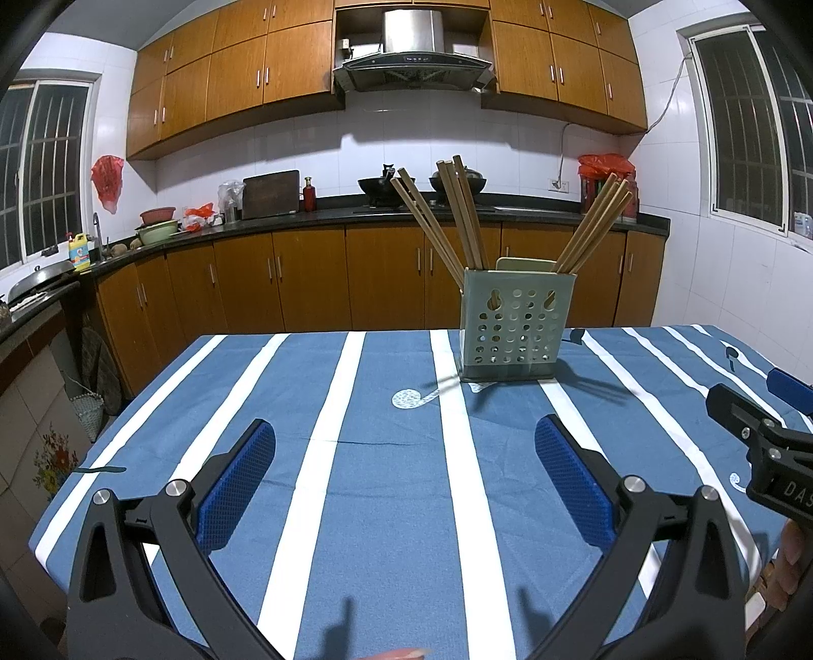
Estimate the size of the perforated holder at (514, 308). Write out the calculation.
True size ~ 15.5 cm
Opposite edges: (512, 380), (520, 258)
Apparent size = sqrt((520 - 512)**2 + (380 - 258)**2) = 122 px
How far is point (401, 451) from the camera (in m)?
0.279
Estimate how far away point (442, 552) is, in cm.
18.0
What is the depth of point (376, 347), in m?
0.469
